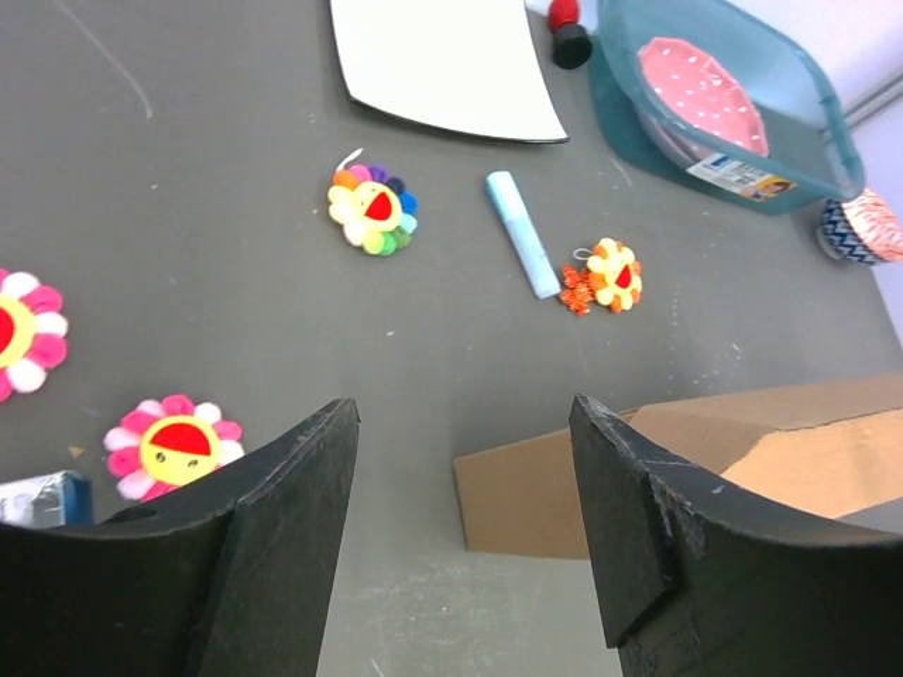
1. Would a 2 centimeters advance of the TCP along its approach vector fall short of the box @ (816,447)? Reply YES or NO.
YES.
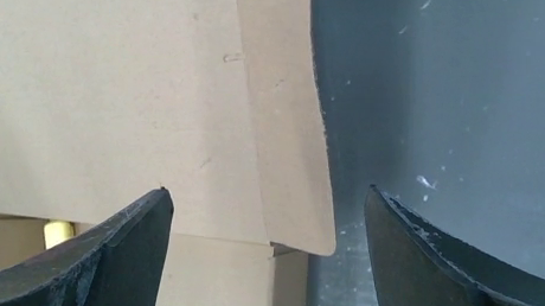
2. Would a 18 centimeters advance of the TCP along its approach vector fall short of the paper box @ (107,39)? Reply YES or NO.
NO.
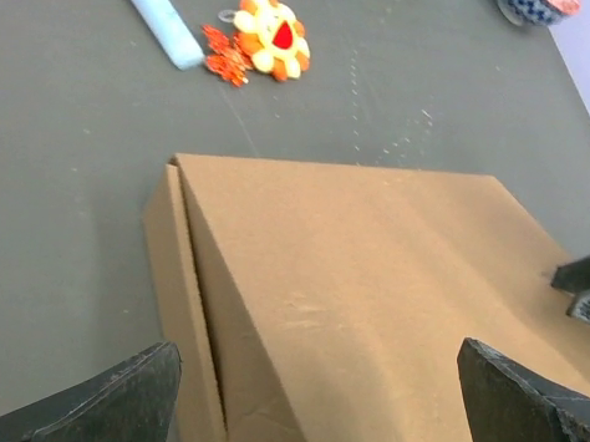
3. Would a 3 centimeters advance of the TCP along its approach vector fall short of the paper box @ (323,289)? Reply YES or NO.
YES.
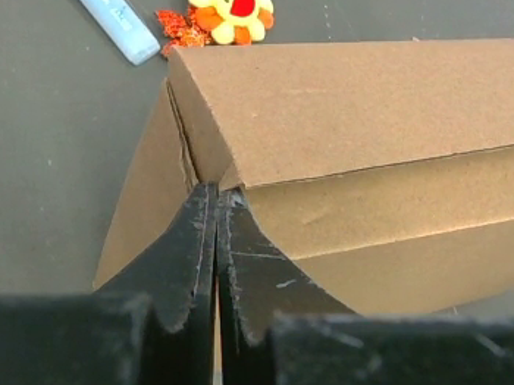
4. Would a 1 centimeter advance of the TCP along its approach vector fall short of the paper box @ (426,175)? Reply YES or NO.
YES.
